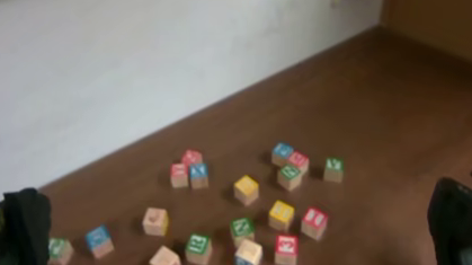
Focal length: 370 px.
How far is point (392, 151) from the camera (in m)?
0.718
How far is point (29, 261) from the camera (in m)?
0.083
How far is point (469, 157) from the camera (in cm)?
69.7
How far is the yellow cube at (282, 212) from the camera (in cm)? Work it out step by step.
Real size: about 4.3 cm
Endpoints: (274, 228), (287, 204)
Size in the image = sqrt((287 - 274)^2 + (228 - 204)^2) = 27 px
Depth = focal length * real size / size in the image = 370 * 4.3 / 27 = 58.9 cm
